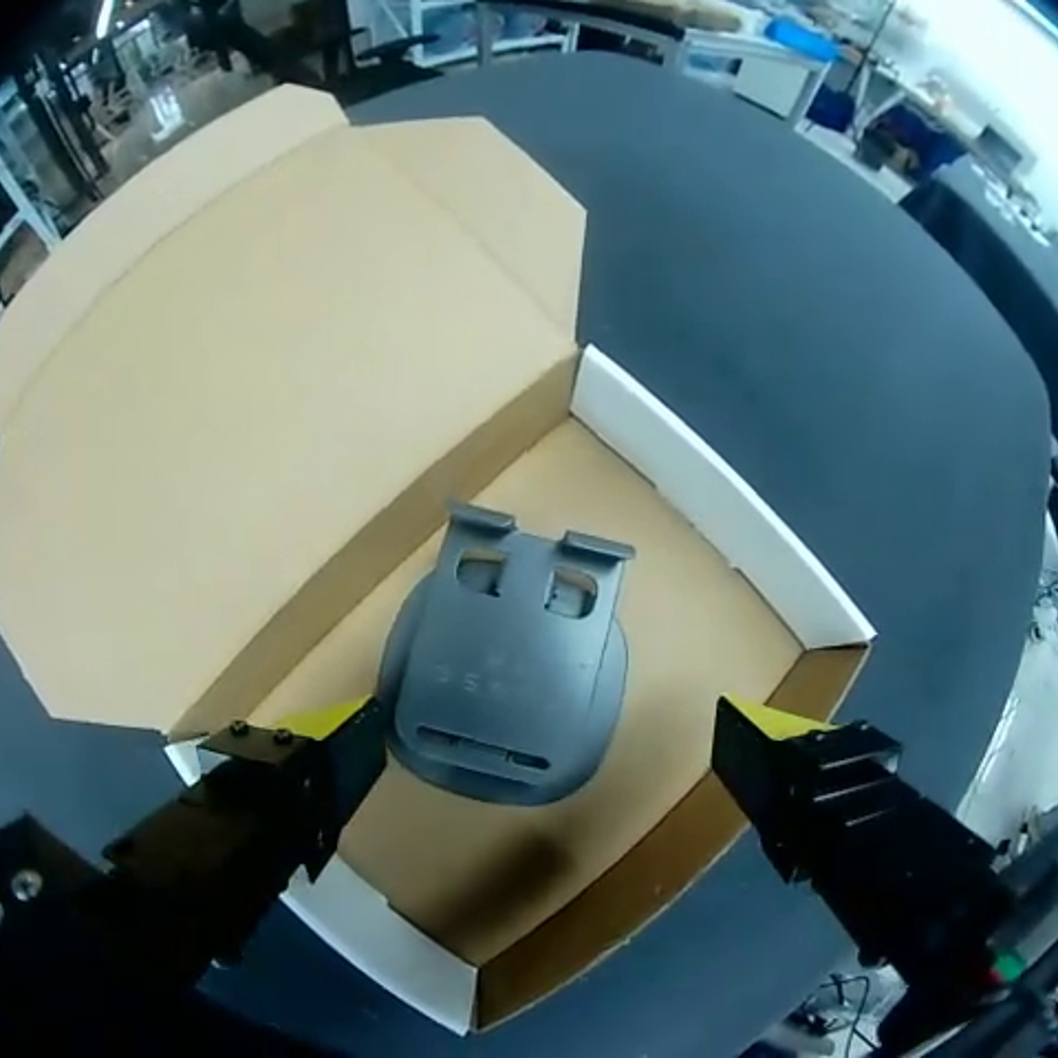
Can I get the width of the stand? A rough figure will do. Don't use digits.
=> nine centimetres
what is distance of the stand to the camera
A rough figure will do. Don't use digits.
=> fifteen centimetres
